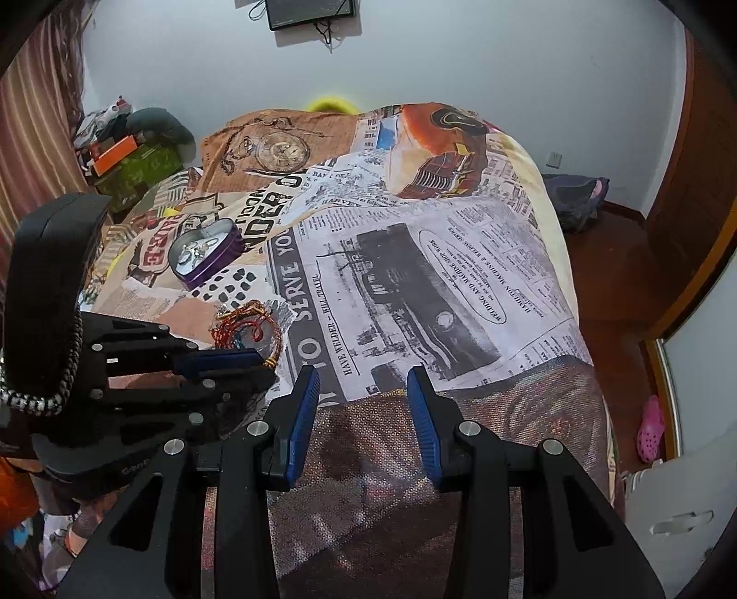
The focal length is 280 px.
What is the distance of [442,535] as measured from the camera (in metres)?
0.106

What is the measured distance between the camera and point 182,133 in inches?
48.49

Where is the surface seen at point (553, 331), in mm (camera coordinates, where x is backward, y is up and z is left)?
(-181, -20, -149)

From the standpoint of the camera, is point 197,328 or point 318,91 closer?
point 197,328

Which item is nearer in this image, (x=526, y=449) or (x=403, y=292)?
(x=526, y=449)

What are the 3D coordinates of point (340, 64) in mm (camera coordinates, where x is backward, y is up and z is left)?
(-986, 1135, 90)

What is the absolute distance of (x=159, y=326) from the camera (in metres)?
0.152

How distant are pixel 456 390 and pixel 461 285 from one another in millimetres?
100

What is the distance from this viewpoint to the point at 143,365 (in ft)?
0.422

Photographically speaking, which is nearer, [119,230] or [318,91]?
[119,230]

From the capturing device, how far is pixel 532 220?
325 mm

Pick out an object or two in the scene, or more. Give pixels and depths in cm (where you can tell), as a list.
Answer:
- pink shoe [652, 429]
- bracelets [247, 327]
- tin [205, 254]: 30.6 cm
- brown sparkly cloth [392, 461]: 13.6 cm

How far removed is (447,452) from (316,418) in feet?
0.285

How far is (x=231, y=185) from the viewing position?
0.542 metres

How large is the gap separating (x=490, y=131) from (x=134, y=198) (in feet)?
5.751

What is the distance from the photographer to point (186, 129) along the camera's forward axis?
125.1 centimetres

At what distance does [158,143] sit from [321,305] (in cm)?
180.2

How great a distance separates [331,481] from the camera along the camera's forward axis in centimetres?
12.7
